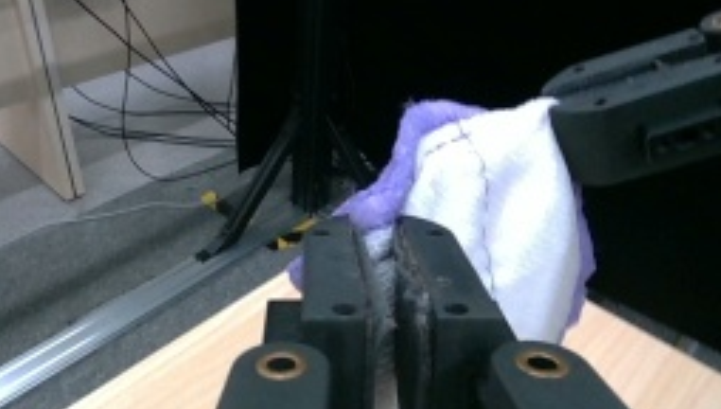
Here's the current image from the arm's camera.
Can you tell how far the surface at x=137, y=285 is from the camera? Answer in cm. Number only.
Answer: 141.7
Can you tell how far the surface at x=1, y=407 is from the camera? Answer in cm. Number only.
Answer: 111.8
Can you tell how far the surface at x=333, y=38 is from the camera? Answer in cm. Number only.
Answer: 142.5
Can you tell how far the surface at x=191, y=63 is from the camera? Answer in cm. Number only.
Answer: 225.4
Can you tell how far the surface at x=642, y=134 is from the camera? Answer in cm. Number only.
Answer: 14.9
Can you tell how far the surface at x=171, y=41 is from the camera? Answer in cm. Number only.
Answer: 168.0
